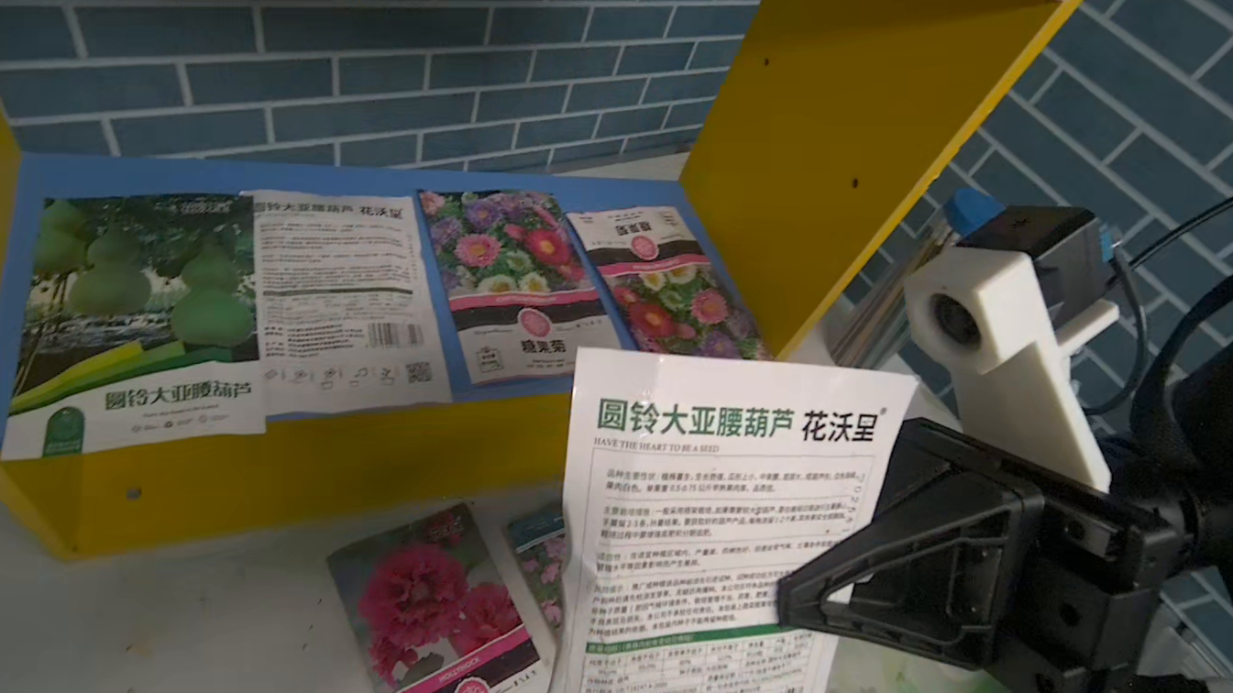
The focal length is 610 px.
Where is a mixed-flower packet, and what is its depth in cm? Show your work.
Location: (458, 675)
Endpoints: (373, 682), (522, 625)
Size in the image = √((522 - 373)² + (682 - 625)²) = 160 px
Physical size ≈ 10.8 cm
Depth = focal length × physical size / size in the image = 610 × 10.8 / 160 = 41.2 cm
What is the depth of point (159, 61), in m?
0.477
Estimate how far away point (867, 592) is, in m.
0.220
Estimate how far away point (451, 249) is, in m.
0.442
